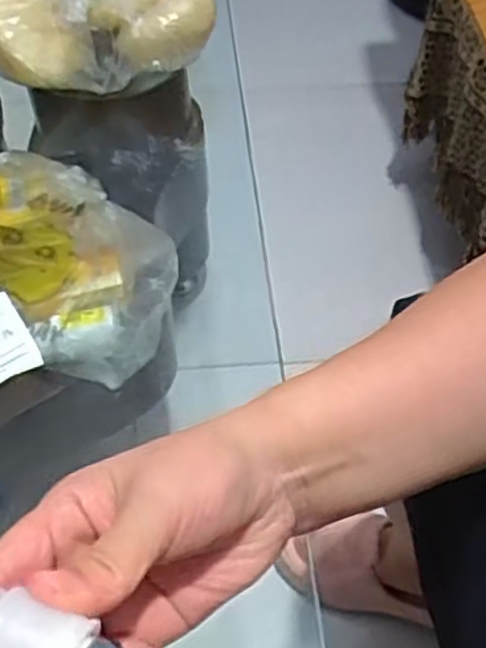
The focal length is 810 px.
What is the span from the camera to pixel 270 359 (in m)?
1.03

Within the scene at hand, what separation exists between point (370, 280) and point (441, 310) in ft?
4.17

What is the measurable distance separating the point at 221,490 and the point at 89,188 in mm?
436

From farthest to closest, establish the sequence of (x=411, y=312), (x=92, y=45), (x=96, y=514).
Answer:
(x=92, y=45) > (x=411, y=312) > (x=96, y=514)

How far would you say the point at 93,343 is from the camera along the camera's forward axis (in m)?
0.67

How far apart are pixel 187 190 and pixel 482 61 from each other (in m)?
0.35

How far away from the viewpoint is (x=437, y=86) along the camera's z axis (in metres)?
1.05

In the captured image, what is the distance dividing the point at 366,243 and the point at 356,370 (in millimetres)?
1286

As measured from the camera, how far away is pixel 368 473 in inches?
13.25

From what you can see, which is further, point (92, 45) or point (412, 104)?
point (412, 104)

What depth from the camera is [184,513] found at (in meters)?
0.28

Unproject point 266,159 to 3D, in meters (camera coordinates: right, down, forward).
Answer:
(0.044, -0.303, 1.487)

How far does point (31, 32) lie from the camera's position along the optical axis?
2.014ft

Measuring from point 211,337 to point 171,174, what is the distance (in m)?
0.27

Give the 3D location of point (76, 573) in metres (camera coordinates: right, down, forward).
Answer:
(-0.053, 0.079, 0.262)

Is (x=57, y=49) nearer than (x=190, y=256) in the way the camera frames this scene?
Yes

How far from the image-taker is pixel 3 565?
274mm

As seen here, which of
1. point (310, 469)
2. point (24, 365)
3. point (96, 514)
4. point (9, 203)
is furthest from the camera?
point (9, 203)

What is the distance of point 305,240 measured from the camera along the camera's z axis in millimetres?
1563

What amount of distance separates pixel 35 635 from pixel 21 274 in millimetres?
460

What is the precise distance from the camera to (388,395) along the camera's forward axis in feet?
1.12

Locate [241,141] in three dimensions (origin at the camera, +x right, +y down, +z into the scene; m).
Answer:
(-0.002, -0.255, 1.125)

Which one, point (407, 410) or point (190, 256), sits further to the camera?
point (190, 256)
